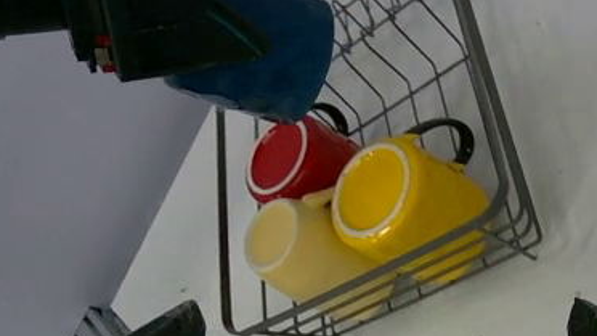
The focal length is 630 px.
Would shoving the orange-yellow mug located at (403, 204) leftward bring it closer to the middle of the picture?

yes

Which vertical rule-of-thirds line is the orange-yellow mug located at (403, 204) nearer to: left or right?

right

In a left-right flipped copy of this image, is the red mug located at (296, 158) to the right or left of the gripper?

right

